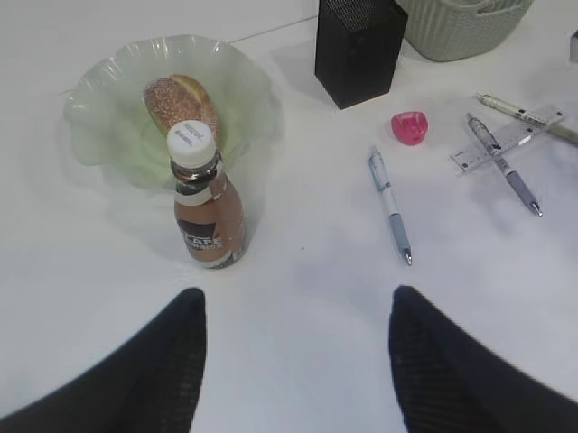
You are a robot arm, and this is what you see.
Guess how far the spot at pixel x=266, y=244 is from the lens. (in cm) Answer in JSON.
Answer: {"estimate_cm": 44.6}
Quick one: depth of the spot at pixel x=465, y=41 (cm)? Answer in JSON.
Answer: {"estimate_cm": 56.3}
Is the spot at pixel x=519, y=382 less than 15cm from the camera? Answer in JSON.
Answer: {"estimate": true}
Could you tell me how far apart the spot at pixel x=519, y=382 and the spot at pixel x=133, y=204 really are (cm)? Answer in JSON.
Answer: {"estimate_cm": 44.5}
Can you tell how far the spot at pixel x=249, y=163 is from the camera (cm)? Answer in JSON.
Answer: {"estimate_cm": 50.1}
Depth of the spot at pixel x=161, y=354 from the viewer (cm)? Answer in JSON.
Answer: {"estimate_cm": 8.5}
